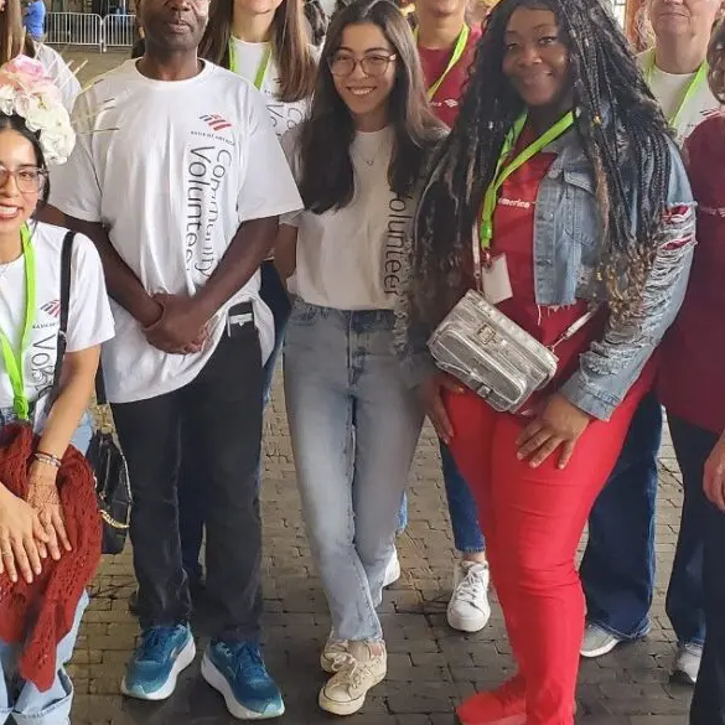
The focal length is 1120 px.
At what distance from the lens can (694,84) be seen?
3224 millimetres

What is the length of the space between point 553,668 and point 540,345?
73cm

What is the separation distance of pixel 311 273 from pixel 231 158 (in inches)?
14.1

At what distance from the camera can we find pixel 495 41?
253cm

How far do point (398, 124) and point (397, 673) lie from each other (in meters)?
1.51

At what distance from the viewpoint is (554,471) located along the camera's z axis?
2520 millimetres

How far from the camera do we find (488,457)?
8.66ft

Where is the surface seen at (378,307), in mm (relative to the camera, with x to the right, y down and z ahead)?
(38, -136, 2766)

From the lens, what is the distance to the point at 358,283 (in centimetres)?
276

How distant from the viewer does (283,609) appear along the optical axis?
3.49 meters

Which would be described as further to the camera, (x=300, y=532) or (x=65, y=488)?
(x=300, y=532)

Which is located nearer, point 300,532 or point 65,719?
point 65,719

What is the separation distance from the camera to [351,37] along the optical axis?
8.76 feet

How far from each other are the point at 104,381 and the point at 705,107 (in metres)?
1.86

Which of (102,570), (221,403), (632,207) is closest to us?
(632,207)

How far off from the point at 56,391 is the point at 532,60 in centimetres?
130

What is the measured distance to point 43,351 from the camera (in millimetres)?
2498

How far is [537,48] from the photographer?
2.41 m

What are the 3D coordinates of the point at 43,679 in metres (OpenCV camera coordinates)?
(-0.74, 0.73, 2.60)

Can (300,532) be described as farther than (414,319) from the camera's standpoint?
Yes

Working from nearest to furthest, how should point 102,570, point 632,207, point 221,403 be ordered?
point 632,207
point 221,403
point 102,570

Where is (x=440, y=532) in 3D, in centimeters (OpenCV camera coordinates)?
(27, 60, 412)

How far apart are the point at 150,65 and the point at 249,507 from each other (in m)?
1.14
